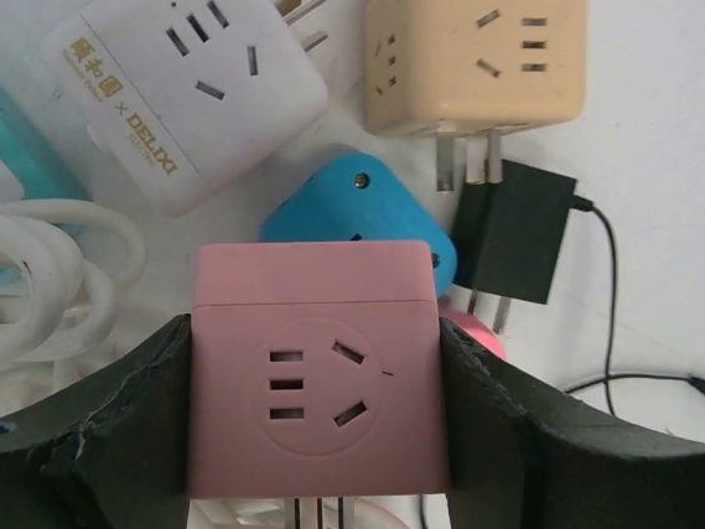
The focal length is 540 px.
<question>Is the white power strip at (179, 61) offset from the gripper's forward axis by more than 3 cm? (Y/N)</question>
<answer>Y</answer>
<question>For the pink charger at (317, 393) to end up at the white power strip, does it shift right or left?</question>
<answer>left</answer>
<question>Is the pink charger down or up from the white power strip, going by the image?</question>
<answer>down</answer>
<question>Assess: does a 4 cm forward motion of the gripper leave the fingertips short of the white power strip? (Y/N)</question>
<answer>Y</answer>
